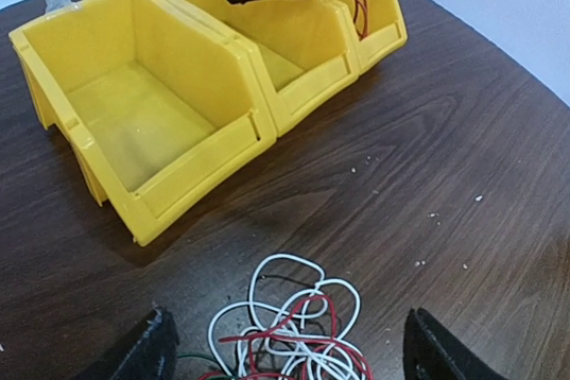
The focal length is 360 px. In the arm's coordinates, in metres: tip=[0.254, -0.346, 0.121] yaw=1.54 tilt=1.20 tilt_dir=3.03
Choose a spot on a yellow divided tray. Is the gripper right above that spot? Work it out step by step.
Yellow divided tray: at (167, 83)
Where the gripper would land: (255, 369)
Error right in the picture ≈ -0.091 m
Error up in the picture ≈ 0.213 m
Picture right, in the arm's axes = (cos(yaw), sin(yaw)) = (cos(1.54), sin(1.54)) = (0.031, 1.000)
Picture up, in the arm's axes = (-sin(yaw), cos(yaw)) = (-1.000, 0.031)
Move = error right × picture right + error up × picture up = -0.091 × (0.031, 1.000) + 0.213 × (-1.000, 0.031) = (-0.216, -0.084) m
New position = tip + move = (0.254, -0.346) + (-0.216, -0.084) = (0.038, -0.430) m
Length of the move = √((-0.216)² + (-0.084)²) = 0.232 m
Lined up (within 0.02 m)? 0.232 ≥ 0.02, so no
